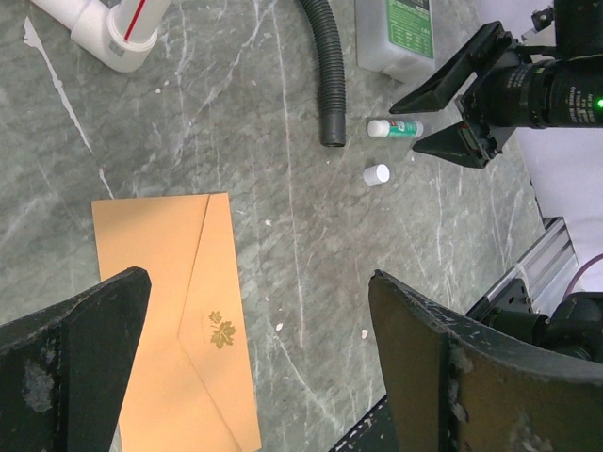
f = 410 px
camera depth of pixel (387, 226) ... 46.6 cm
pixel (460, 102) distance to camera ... 39.0 cm
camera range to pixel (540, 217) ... 68.3 cm
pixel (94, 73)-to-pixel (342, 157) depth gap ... 14.1 cm
